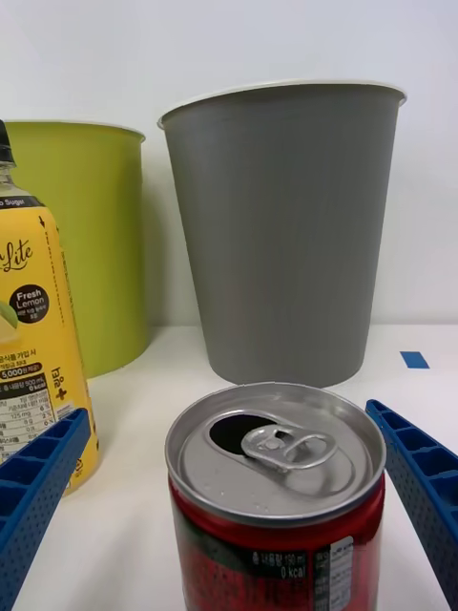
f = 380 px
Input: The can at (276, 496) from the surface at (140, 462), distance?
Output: 19.0 centimetres
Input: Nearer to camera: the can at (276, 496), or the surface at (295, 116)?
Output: the can at (276, 496)
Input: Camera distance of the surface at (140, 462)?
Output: 24.2 centimetres
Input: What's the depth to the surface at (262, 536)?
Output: 6.9 centimetres
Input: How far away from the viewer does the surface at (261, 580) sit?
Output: 7.2 centimetres
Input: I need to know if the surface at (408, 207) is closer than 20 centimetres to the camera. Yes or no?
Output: no
